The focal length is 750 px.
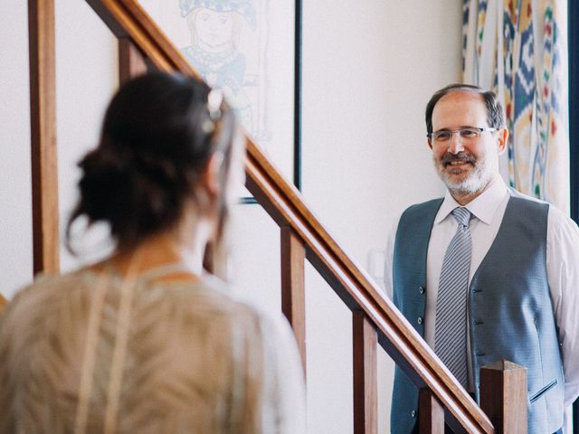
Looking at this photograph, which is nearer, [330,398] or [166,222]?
[166,222]

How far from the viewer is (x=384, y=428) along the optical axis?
10.1 ft

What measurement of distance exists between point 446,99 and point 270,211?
123cm

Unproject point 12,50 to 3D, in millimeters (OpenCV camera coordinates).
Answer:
(-805, -484, 2178)

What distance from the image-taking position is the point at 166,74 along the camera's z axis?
0.79 meters

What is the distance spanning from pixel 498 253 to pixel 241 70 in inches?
46.9

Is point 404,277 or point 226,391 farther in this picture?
point 404,277

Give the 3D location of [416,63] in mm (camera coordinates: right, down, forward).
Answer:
(528, -637, 3119)

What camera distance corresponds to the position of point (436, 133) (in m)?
2.32

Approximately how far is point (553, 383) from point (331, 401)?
1.03 metres

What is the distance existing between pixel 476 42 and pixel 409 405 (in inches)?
60.8

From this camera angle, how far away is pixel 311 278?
2881mm

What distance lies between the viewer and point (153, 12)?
255cm

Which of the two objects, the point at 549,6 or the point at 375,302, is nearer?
the point at 375,302

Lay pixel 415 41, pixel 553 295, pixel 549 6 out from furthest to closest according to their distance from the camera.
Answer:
pixel 415 41
pixel 549 6
pixel 553 295

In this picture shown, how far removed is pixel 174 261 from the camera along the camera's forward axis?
31.0 inches

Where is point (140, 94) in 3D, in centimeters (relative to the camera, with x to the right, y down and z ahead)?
(-15, -13, 77)

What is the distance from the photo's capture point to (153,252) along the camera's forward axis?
79 centimetres

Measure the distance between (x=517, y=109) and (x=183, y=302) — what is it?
2.27 meters

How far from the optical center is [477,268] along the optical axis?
7.04ft

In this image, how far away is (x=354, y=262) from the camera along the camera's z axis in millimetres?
1319

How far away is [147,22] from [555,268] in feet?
4.59

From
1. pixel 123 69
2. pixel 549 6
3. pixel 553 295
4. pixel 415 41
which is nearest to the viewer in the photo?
pixel 123 69
